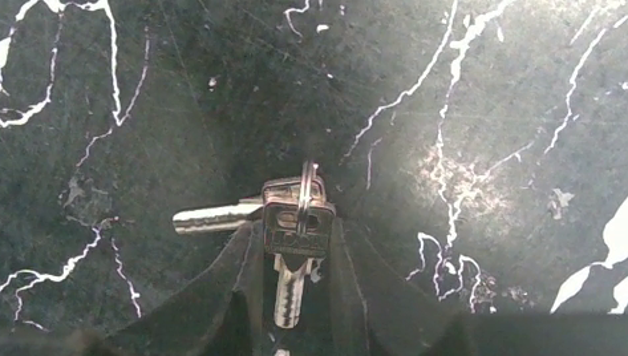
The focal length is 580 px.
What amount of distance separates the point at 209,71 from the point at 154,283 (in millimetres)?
63

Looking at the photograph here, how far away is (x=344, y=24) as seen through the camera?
0.436 ft

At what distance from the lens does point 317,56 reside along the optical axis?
0.446 ft

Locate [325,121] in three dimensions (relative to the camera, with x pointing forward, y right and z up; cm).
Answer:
(14.2, 0.3, 1.4)

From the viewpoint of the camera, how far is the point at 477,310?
6.33 inches

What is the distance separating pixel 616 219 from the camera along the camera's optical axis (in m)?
0.150

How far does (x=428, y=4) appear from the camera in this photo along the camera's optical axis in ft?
0.429

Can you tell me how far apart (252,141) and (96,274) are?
6.0cm

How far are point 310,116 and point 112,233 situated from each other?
0.063 m

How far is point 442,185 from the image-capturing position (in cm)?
14.7

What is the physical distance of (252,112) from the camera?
0.141 m

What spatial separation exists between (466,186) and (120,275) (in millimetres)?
97

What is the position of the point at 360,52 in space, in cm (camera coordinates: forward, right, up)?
(13.5, 1.1, 3.0)

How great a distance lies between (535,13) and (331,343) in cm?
10.3

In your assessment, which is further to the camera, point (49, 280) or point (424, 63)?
point (49, 280)

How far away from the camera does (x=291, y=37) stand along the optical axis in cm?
13.4

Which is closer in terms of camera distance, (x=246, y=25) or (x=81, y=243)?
(x=246, y=25)

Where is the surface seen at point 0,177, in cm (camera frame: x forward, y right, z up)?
(15.0, -8.3, 0.0)

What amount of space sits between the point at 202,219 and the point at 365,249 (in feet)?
0.165

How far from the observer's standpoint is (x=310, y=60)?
0.447ft
